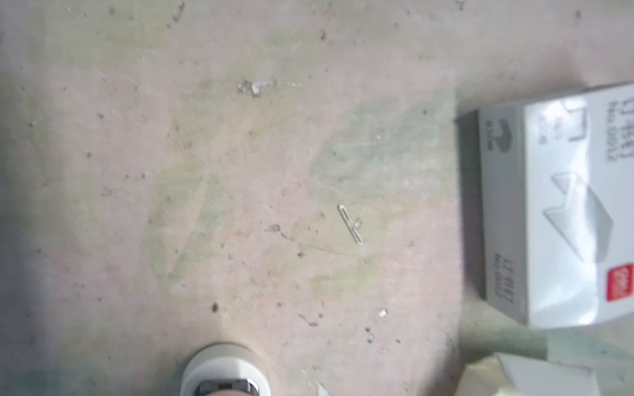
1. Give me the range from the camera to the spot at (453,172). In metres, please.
0.123 metres
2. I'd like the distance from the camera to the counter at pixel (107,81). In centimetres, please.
9.4 centimetres
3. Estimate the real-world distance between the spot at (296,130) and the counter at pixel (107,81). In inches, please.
2.0 inches
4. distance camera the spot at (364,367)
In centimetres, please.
12.8 centimetres
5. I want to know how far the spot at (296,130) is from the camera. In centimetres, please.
10.9 centimetres
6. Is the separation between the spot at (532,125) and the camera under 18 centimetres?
yes
